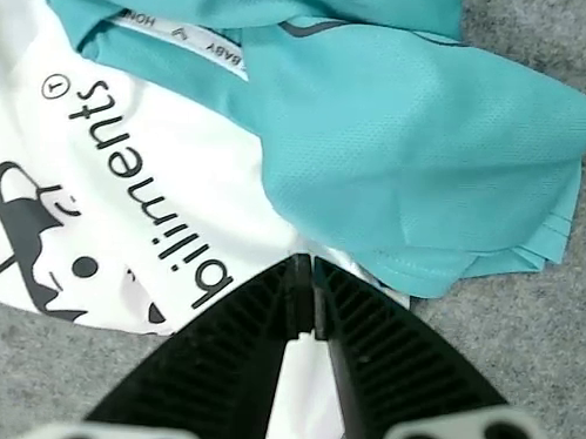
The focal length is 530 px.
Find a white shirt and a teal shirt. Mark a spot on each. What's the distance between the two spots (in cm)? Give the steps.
White shirt: at (28, 53), depth ≈ 21.7 cm
Teal shirt: at (415, 142), depth ≈ 17.7 cm
Offset across the image ≈ 15.5 cm
Depth offset = 21.7 - 17.7 = 4.0 cm
Straight-line distance = √(offset across the image² + depth offset²) = √(15.5² + 4.0²) = 16.0 cm
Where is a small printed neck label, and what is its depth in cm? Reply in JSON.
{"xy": [188, 34], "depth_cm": 20.2}
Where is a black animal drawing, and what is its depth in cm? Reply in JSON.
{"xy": [24, 242], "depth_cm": 21.0}
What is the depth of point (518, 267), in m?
0.238
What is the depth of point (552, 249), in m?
0.229
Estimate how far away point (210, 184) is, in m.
0.214
